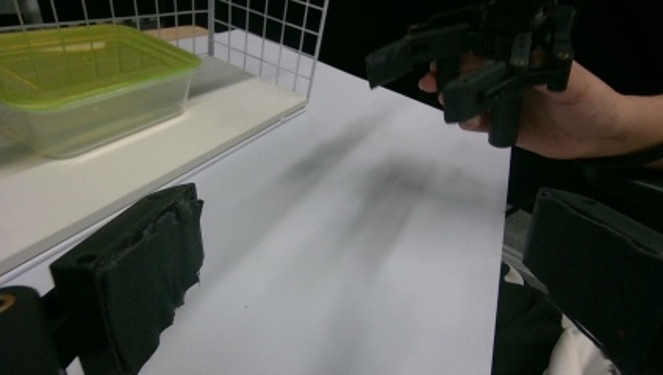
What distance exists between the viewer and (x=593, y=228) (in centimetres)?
7.0

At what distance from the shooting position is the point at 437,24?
26.8cm

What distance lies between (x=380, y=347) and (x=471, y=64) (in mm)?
221

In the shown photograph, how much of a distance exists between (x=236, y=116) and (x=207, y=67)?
0.120 meters

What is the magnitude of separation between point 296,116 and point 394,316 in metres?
0.260

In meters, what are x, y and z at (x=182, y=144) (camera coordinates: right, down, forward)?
(-0.125, -0.036, 0.284)

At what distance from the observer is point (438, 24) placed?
26.7cm

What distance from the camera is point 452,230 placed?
0.302 meters

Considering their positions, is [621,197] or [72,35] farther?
[621,197]

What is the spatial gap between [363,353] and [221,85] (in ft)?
1.053

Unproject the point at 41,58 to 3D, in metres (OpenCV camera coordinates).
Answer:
(-0.237, -0.106, 0.275)

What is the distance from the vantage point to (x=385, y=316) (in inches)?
8.53

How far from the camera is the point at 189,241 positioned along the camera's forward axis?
0.079m

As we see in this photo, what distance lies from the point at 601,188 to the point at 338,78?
0.365 metres

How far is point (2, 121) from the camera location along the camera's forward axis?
232 millimetres

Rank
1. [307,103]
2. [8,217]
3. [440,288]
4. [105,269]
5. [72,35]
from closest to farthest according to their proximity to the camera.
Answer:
1. [105,269]
2. [8,217]
3. [440,288]
4. [72,35]
5. [307,103]

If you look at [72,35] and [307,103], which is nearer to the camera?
[72,35]

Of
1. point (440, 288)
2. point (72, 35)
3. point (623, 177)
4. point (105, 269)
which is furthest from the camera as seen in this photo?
point (623, 177)

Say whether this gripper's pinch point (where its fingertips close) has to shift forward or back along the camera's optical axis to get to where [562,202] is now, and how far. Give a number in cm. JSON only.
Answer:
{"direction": "back", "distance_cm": 3.6}

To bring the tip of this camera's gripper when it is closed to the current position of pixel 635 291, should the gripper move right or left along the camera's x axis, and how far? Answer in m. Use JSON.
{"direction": "right", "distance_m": 0.047}

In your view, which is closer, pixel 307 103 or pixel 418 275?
pixel 418 275

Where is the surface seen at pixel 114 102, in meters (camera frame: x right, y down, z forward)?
(-0.157, -0.062, 0.245)

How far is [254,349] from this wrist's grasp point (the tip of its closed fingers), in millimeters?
117

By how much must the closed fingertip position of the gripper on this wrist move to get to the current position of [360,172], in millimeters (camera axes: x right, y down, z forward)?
(19, -23, 226)

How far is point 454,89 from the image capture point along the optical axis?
0.599 ft

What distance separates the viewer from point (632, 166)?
0.302 metres

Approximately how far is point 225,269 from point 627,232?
0.201 m
